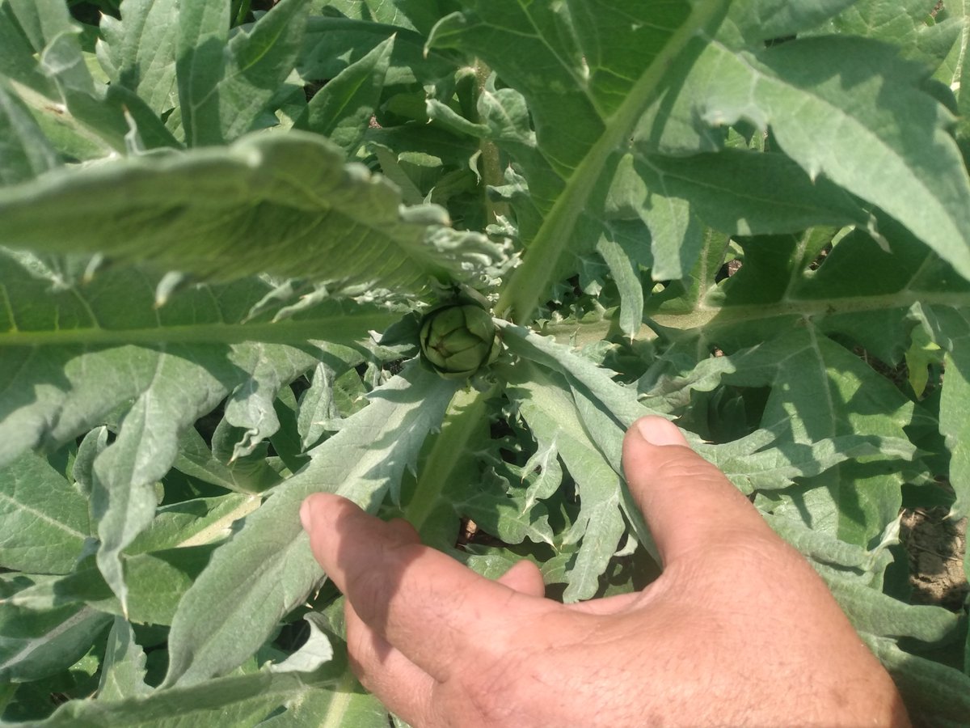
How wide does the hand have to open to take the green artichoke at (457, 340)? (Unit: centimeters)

Approx. 2.4 centimeters

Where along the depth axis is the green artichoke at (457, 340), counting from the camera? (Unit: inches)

Approx. 12.8 inches

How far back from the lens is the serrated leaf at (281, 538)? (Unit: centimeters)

Approx. 31.4 centimeters

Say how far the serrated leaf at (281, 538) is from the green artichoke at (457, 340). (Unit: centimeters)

Approx. 8.1 centimeters

